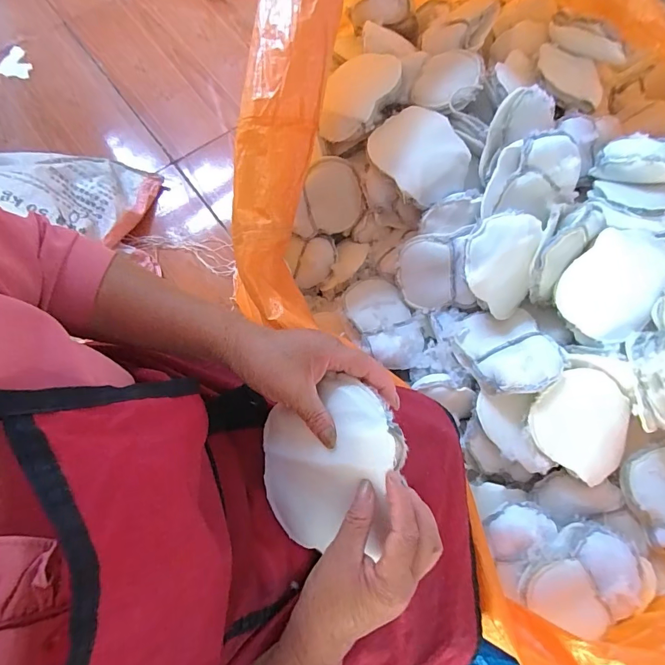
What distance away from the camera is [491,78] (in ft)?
2.335

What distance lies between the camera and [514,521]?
603 millimetres

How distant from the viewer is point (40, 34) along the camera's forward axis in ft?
3.441

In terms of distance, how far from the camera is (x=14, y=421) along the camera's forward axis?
0.607 ft

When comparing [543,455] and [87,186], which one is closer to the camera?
[543,455]

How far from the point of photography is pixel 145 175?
974 mm

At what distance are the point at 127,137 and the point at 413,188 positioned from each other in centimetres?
78.9

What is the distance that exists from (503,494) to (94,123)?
125.0cm

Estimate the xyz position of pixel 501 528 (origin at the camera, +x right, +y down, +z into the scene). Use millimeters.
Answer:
(251, 292, 604)

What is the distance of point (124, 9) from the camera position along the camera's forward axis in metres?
1.149

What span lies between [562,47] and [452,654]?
1.060 metres

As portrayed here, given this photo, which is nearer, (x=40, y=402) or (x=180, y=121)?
(x=40, y=402)

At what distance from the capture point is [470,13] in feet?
2.617

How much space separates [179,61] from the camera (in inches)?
43.20

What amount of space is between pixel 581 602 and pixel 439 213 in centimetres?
62.0

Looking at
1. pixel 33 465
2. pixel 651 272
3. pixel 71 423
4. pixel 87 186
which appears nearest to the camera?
pixel 33 465

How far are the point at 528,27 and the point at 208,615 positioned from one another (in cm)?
111.1

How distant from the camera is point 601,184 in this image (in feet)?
2.479

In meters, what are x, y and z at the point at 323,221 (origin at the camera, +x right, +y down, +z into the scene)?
(-0.018, -0.225, 0.823)

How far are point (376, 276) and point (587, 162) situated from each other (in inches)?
18.38

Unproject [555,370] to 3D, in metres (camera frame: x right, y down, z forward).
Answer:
(0.323, 0.055, 0.587)

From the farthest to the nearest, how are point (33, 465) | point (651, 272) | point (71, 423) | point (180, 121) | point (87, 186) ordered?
point (180, 121)
point (87, 186)
point (651, 272)
point (71, 423)
point (33, 465)

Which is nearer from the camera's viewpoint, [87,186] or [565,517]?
[565,517]
